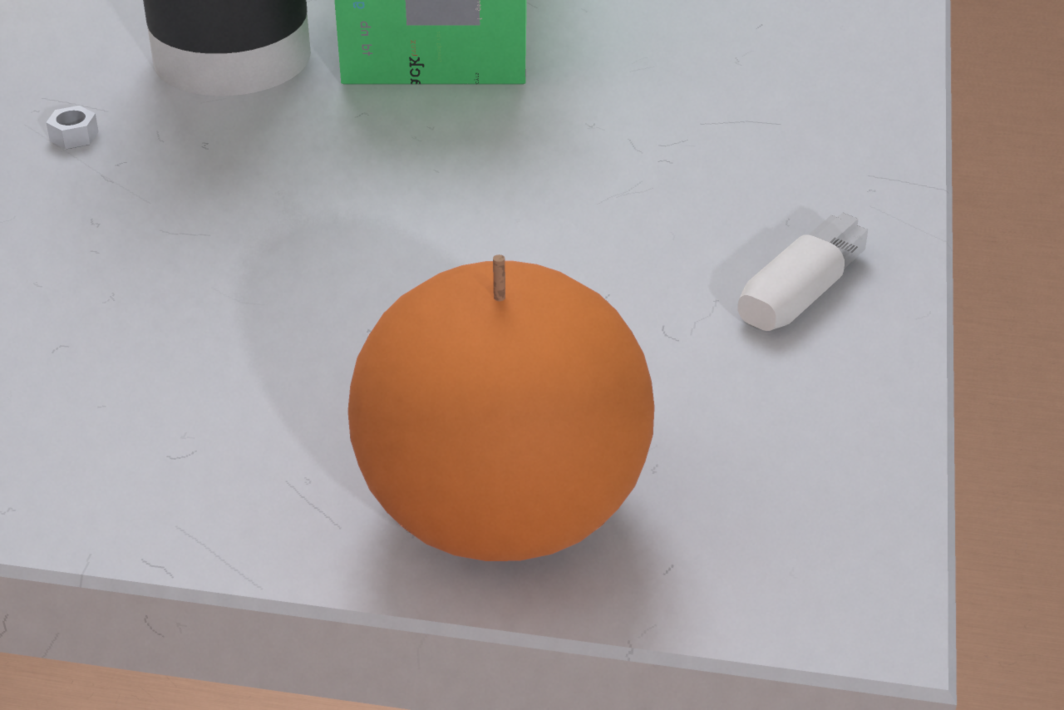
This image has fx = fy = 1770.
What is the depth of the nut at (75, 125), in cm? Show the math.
Physical size ~ 1.4 cm
Endpoints: (48, 131), (96, 122)
Size in the image = sqrt((96 - 48)**2 + (131 - 122)**2) = 49 px
Distance = focal length * physical size / size in the image = 1770 * 1.4 / 49 = 50.6 cm
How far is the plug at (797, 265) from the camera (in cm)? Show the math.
Physical size ~ 1.5 cm
Endpoints: (784, 250), (821, 293)
Size in the image = sqrt((821 - 784)**2 + (293 - 250)**2) = 57 px
Distance = focal length * physical size / size in the image = 1770 * 1.5 / 57 = 46.6 cm
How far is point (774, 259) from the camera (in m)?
0.47
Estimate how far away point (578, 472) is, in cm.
36.4
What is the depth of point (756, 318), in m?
0.46
